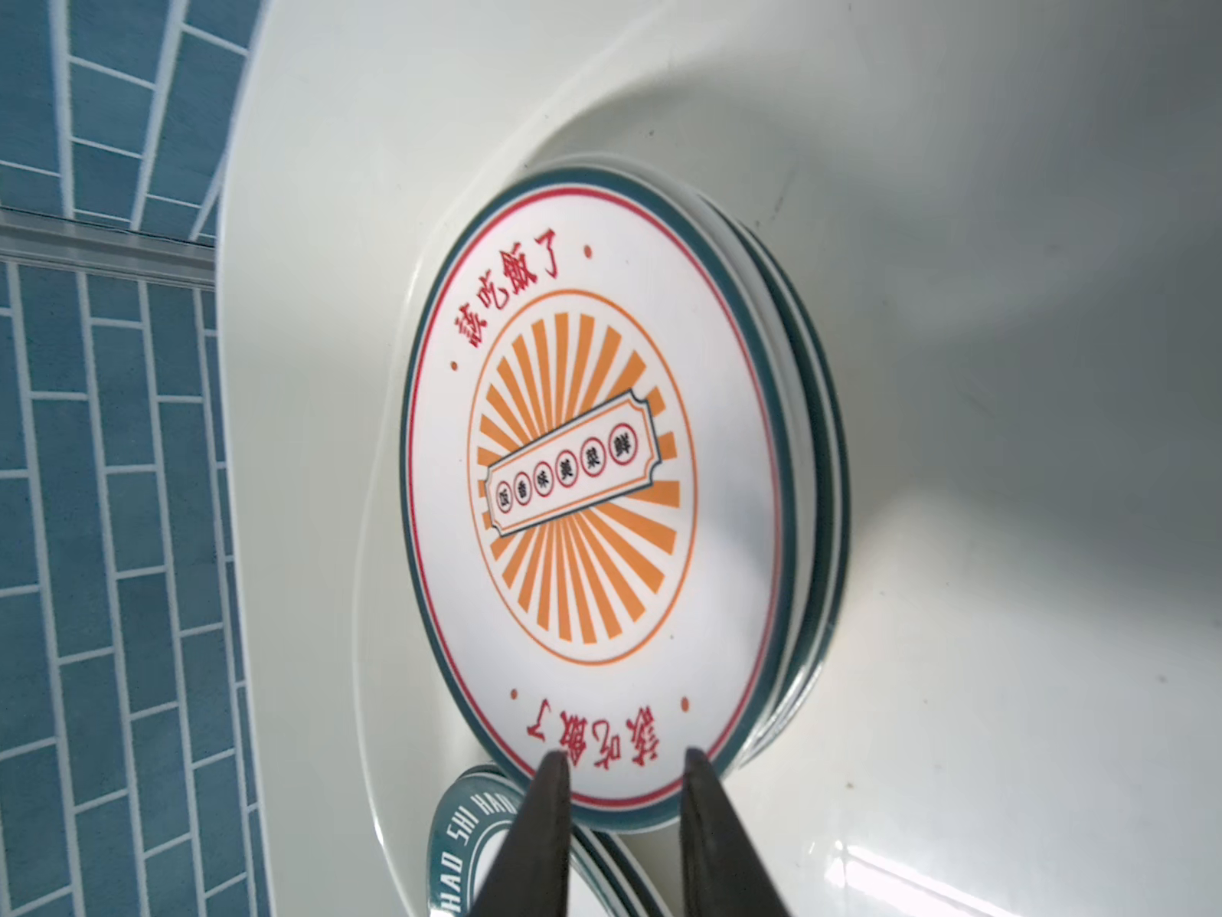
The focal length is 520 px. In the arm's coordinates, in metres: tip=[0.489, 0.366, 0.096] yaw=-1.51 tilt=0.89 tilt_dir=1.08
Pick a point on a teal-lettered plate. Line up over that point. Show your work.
Teal-lettered plate: pixel (464, 828)
Spot straight below the gripper: (715, 712)
Error right in the image ≈ -0.146 m
Error up in the image ≈ -0.105 m
Image right, in the arm's axes = (cos(yaw), sin(yaw)) = (cos(-1.51), sin(-1.51)) = (0.061, -0.998)
Image up, in the arm's axes = (-sin(yaw), cos(yaw)) = (0.998, 0.061)
Move = error right * image right + error up * image up = -0.146 * (0.061, -0.998) + (-0.105) * (0.998, 0.061) = (-0.114, 0.139) m
New position = tip + move = (0.489, 0.366) + (-0.114, 0.139) = (0.375, 0.505) m
Length of the move = sqrt((-0.114)^2 + 0.139^2) = 0.180 m
Already lined up (within 0.02 m)? 0.180 >= 0.02, so no
